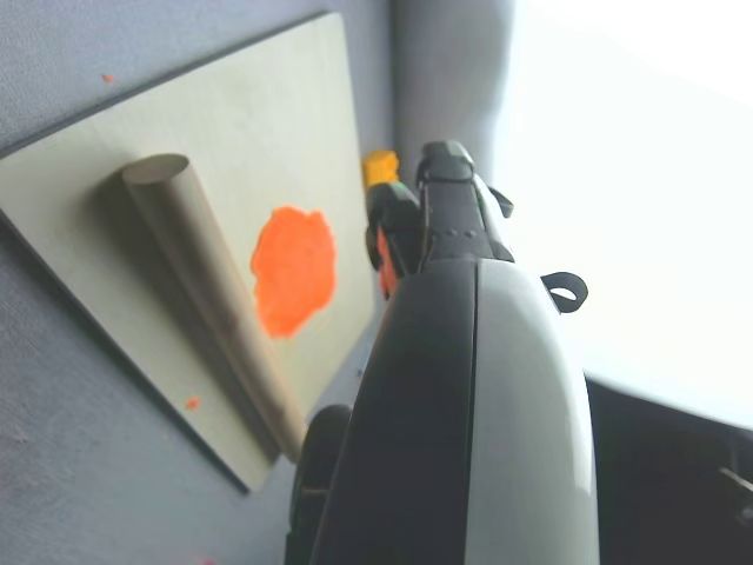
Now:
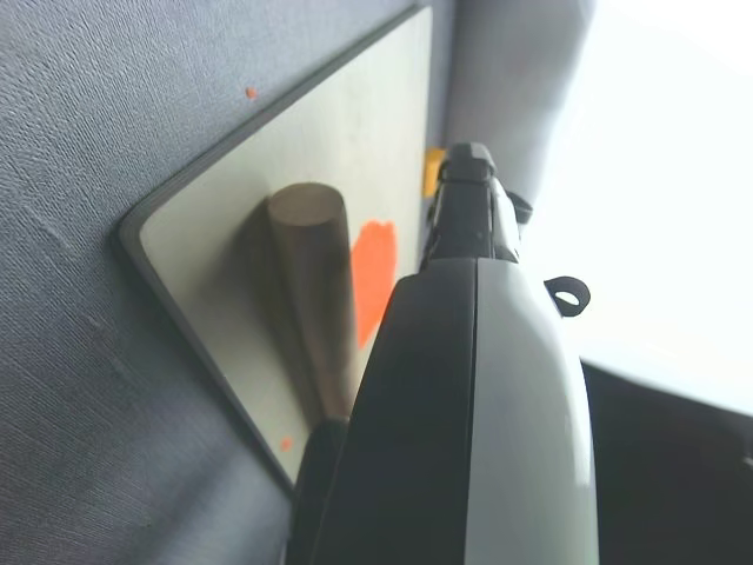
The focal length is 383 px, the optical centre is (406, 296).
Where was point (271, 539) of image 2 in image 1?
[192, 505]
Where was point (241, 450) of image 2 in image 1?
[135, 401]
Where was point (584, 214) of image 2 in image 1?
[540, 213]
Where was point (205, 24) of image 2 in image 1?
[48, 22]
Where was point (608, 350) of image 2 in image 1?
[586, 356]
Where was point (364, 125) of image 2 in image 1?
[257, 114]
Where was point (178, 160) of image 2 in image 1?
[28, 128]
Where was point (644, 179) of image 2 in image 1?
[593, 176]
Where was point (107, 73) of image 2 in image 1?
out of view
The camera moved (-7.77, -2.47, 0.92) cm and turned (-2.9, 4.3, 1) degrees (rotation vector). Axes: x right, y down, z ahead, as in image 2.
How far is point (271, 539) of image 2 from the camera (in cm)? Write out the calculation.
Match in image 1: (192, 505)
Lens distortion: small
Corrected for the turn = (192, 505) rotated by (2.9, -4.3, -1) degrees = (163, 493)
Disparity in x = 163 - 271 = -108 px
Pixels from centre = 163 - 406 = -243 px
Depth = (focal length * move right - pixels from centre * move ahead) / disparity = (383 * (-7.77) - (-243) * 0.92) / (-108) = (-2975.91 - (-223.56)) / (-108) = -2752.35 / (-108) = 25.5 cm
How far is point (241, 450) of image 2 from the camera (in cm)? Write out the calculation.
Match in image 1: (135, 401)
Lens distortion: small
Corrected for the turn = (135, 401) rotated by (2.9, -4.3, -1) degrees = (95, 391)
Disparity in x = 95 - 241 = -146 px
Pixels from centre = 95 - 406 = -311 px
Depth = (focal length * move right - pixels from centre * move ahead) / disparity = (383 * (-7.77) - (-311) * 0.92) / (-146) = (-2975.91 - (-286.12)) / (-146) = -2689.79 / (-146) = 18.4 cm
